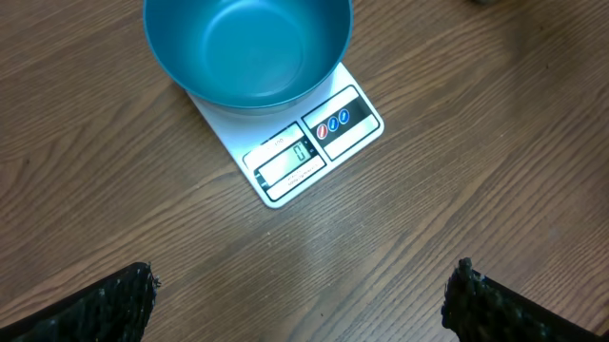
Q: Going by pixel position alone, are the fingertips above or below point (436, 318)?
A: above
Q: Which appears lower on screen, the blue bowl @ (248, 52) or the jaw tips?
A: the jaw tips
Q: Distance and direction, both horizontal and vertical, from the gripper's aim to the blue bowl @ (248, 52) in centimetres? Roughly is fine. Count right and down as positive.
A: -6, -4
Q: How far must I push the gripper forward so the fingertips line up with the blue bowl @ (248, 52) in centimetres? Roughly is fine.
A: 26
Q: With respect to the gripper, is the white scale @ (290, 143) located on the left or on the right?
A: left
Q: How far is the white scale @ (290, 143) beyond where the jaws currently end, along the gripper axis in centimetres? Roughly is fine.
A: 22
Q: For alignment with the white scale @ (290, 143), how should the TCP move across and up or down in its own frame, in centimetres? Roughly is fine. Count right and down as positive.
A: -2, 4
